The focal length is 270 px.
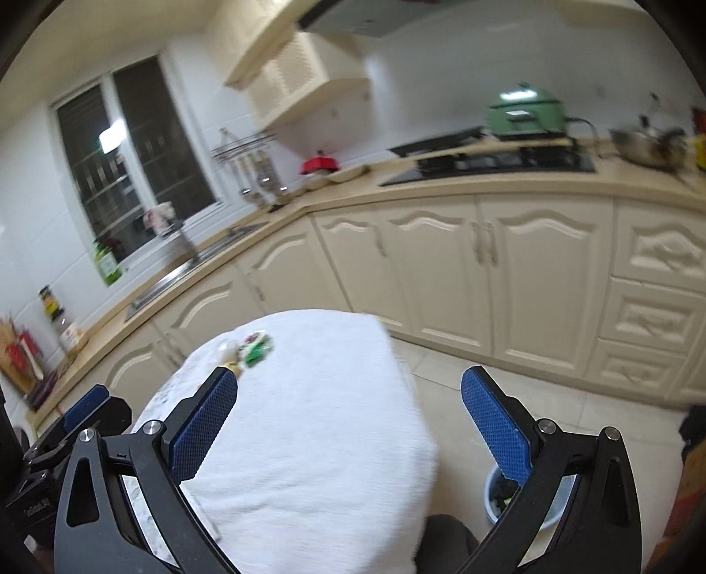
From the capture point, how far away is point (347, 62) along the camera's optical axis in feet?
3.368

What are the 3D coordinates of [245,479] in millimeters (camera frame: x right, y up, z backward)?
(-121, -227, -252)

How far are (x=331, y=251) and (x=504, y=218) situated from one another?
0.840 meters

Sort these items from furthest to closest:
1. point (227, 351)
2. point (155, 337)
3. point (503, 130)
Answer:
point (155, 337), point (503, 130), point (227, 351)

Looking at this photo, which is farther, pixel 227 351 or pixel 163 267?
pixel 163 267

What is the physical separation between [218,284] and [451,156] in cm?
99.0

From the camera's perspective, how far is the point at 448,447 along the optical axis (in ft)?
2.667

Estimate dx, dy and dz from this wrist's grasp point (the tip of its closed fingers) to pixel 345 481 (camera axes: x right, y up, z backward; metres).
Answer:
(-0.001, -0.154, -0.091)

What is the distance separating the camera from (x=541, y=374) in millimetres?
828

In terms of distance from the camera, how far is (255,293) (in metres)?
1.117

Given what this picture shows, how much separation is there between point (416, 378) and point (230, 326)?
32.93 inches

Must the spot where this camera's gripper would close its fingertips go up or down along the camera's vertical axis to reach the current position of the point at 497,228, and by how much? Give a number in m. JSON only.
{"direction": "up", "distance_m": 0.208}

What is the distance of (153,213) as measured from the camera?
1060 millimetres

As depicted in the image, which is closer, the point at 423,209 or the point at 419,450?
the point at 419,450

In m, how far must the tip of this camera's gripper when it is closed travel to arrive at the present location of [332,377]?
0.248

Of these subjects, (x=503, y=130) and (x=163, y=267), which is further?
(x=163, y=267)

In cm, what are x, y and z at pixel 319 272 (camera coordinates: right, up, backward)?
(-13.0, 8.1, -131.9)

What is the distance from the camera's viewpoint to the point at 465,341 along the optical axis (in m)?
1.039

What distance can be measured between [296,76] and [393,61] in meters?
0.502

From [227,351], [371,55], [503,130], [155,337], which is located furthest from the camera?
[371,55]

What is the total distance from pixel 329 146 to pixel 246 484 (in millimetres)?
1817

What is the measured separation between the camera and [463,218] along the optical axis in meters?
0.737

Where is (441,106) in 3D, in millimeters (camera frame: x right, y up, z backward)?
(452, 864, -1020)

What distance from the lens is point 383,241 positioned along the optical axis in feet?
3.390

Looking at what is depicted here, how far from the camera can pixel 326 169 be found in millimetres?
1630

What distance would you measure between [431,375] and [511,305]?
502 millimetres

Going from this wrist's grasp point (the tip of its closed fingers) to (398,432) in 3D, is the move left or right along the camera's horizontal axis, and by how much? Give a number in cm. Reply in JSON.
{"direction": "right", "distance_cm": 5.3}
